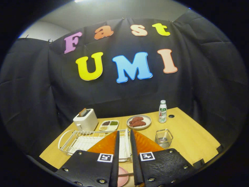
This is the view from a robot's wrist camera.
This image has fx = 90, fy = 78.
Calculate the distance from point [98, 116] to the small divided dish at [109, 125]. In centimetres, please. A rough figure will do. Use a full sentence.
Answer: The direct distance between point [98, 116] and the small divided dish at [109, 125] works out to 25cm.
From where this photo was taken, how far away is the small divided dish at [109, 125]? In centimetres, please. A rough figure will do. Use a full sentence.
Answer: From the lens, the small divided dish at [109, 125] is about 65cm away.
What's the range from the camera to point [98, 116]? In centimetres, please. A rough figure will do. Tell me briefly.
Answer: In camera coordinates, point [98, 116] has a depth of 85cm.
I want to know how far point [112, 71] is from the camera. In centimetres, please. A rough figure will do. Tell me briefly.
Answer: The camera sees point [112, 71] at a depth of 78cm.
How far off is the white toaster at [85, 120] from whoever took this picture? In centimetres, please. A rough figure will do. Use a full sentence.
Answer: The white toaster at [85, 120] lies at roughly 54cm from the camera.
